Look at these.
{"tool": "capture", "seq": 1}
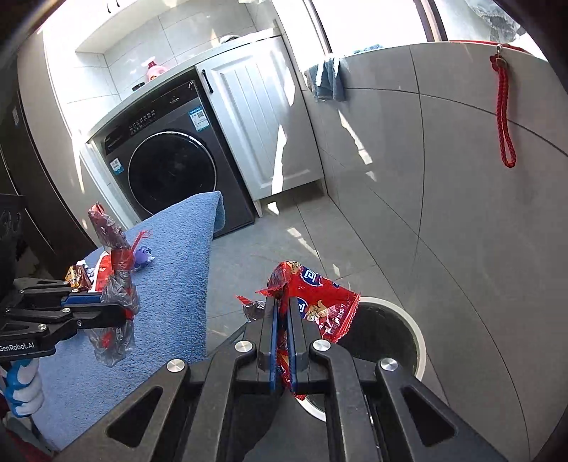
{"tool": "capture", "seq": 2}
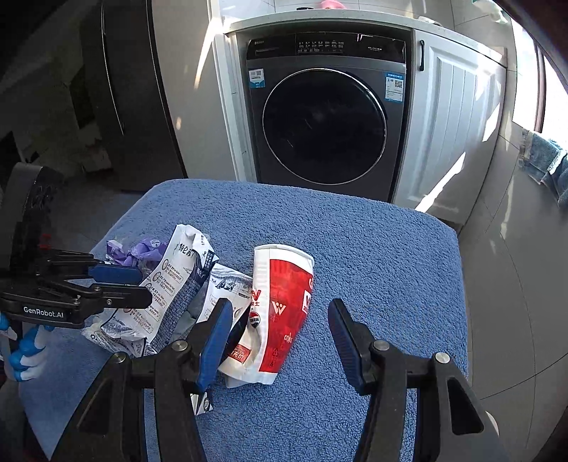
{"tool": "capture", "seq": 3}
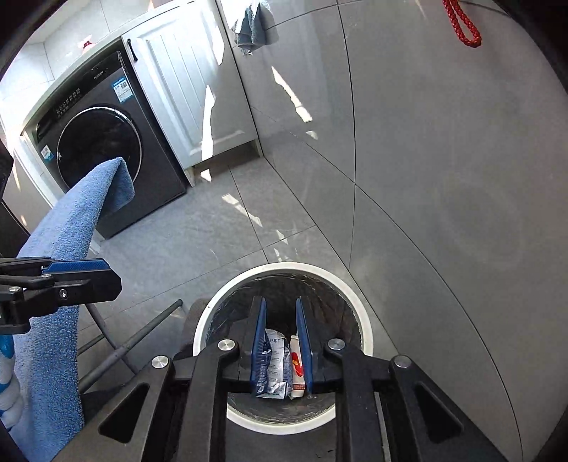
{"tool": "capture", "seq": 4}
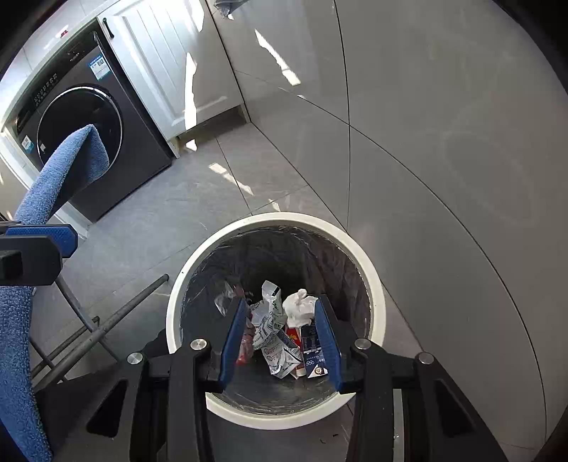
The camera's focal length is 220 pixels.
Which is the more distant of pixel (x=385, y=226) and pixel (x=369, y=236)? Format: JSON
{"result": "pixel (x=369, y=236)"}
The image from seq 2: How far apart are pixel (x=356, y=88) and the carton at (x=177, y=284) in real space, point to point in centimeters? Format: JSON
{"result_cm": 75.9}
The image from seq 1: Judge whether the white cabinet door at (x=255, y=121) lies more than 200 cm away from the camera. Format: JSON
{"result": false}
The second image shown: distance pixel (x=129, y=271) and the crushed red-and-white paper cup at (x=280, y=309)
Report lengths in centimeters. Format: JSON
{"result_cm": 15.6}
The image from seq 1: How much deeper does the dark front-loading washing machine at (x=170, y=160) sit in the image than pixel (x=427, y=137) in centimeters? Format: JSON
{"result_cm": 61.4}
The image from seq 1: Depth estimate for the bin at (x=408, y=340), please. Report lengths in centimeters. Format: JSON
{"result_cm": 33.0}
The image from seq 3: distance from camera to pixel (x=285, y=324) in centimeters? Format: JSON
{"result_cm": 43.0}
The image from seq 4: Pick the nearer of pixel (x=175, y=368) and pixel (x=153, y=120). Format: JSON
{"result": "pixel (x=175, y=368)"}
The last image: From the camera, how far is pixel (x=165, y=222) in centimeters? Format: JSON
{"result_cm": 71.9}
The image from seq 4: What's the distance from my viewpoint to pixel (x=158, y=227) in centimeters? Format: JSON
{"result_cm": 71.7}
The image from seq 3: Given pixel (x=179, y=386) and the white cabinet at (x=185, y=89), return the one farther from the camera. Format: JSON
{"result": "white cabinet at (x=185, y=89)"}
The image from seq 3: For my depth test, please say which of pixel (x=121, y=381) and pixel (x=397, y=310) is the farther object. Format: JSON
{"result": "pixel (x=121, y=381)"}
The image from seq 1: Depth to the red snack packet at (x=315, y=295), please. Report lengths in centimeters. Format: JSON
{"result_cm": 15.2}
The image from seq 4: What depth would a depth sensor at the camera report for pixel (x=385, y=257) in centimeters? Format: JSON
{"result_cm": 40.2}
